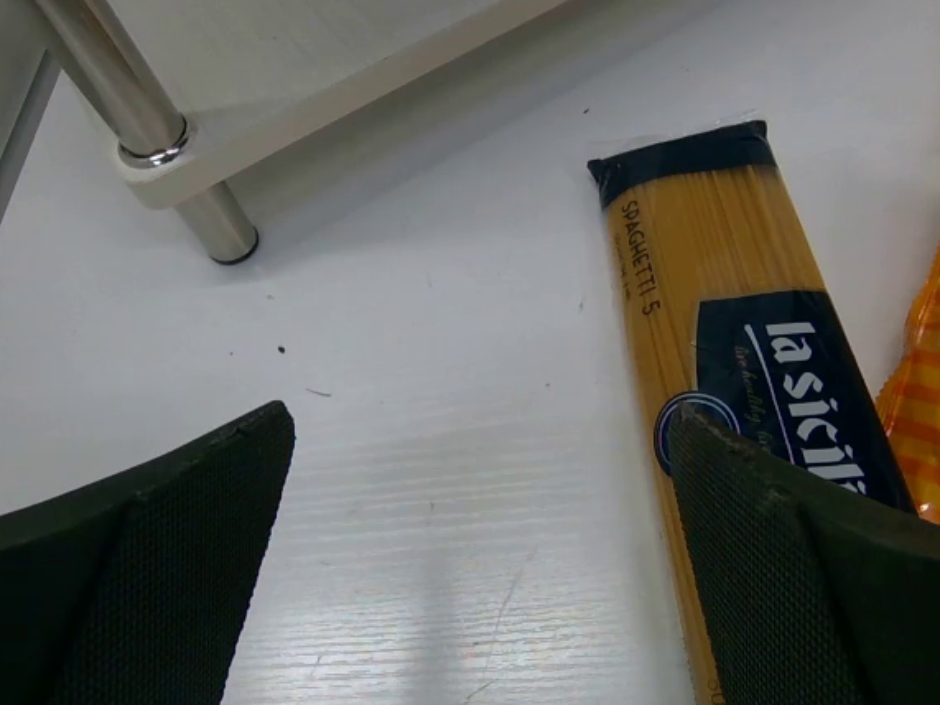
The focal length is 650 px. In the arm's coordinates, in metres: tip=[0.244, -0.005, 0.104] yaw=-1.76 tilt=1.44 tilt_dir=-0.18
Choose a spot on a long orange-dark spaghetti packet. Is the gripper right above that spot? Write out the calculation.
Long orange-dark spaghetti packet: pixel (718, 317)
Spot straight below the gripper: (506, 530)
Error right in the picture ≈ 0.080 m
Error up in the picture ≈ 0.068 m
Picture right, in the arm's axes = (cos(yaw), sin(yaw)) = (cos(-1.76), sin(-1.76)) = (-0.188, -0.982)
Picture up, in the arm's axes = (-sin(yaw), cos(yaw)) = (0.982, -0.188)
Move = error right · picture right + error up · picture up = 0.080 · (-0.188, -0.982) + 0.068 · (0.982, -0.188) = (0.052, -0.091) m
New position = tip + move = (0.244, -0.005) + (0.052, -0.091) = (0.296, -0.096) m
Distance to move = √(0.052² + (-0.091)²) = 0.105 m
Lined up (within 0.02 m)? 0.105 ≥ 0.02, so no
